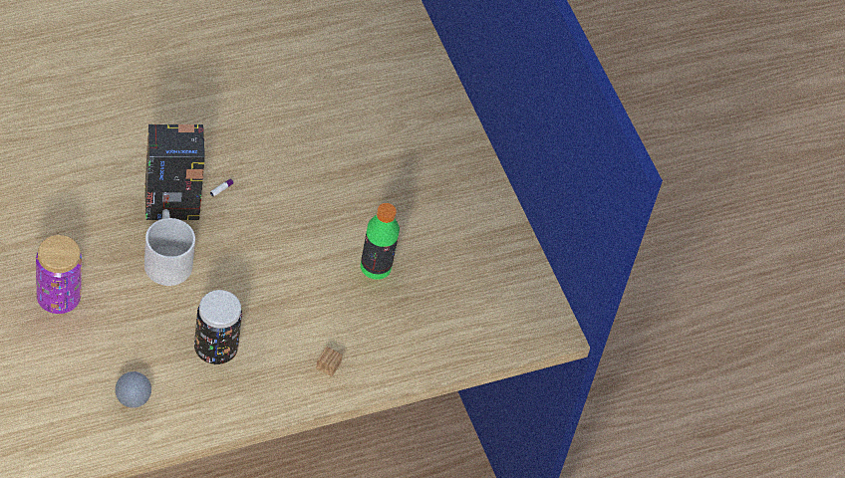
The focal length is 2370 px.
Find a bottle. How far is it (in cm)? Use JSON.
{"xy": [380, 243], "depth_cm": 383.3}
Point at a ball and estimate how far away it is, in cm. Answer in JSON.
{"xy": [133, 389], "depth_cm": 367.1}
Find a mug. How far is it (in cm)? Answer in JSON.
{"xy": [169, 251], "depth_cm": 389.0}
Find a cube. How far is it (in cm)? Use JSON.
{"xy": [329, 361], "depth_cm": 377.3}
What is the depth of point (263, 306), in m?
3.855
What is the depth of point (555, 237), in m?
3.925
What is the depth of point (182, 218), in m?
3.931
